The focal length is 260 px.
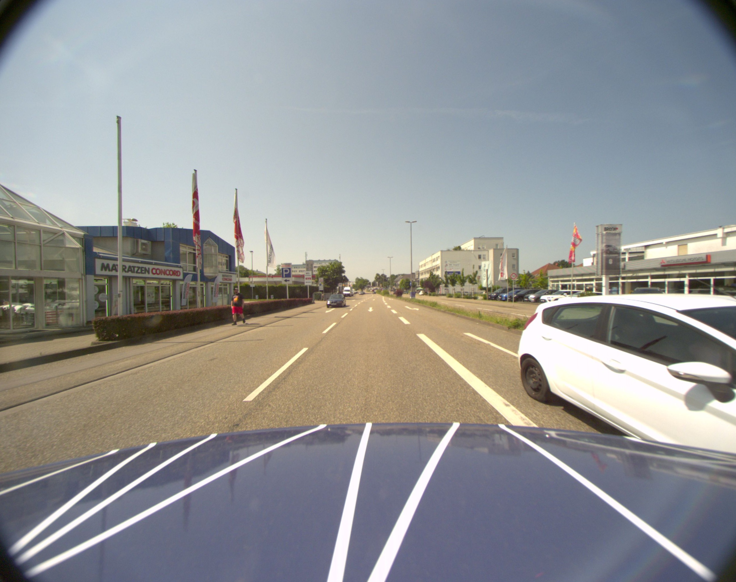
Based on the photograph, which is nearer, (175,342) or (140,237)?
(175,342)

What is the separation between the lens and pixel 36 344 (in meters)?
9.34

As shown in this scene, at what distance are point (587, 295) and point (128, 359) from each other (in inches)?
1093

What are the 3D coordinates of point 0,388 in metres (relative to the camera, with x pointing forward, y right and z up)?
(4.74, -6.77, -1.74)

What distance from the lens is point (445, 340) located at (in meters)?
8.45

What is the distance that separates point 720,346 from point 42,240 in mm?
19904

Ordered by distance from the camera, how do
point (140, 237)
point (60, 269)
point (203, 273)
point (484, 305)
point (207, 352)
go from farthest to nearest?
point (484, 305)
point (203, 273)
point (140, 237)
point (60, 269)
point (207, 352)

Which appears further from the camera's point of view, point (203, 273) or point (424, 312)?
point (203, 273)

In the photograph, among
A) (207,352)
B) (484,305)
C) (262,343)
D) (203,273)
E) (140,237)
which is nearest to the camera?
(207,352)

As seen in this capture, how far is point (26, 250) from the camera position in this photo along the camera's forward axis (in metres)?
13.1

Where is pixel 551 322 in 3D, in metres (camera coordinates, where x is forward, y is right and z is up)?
(3.47, 2.44, -0.38)

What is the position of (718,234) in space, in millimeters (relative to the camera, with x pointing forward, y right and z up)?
(22506, 30380, 5144)

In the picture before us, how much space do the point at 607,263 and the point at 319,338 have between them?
22.0 metres

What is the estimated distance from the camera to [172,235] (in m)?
19.5

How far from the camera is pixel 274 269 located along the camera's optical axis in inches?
800

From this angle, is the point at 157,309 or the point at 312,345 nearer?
the point at 312,345

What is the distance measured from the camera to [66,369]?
594 centimetres

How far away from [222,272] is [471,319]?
24.8 m

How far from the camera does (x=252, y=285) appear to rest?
47.0m

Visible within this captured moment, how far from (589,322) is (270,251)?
20.2 metres

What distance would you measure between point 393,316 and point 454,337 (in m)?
7.49

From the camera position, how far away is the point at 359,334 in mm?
9973

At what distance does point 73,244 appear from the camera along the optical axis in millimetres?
12157
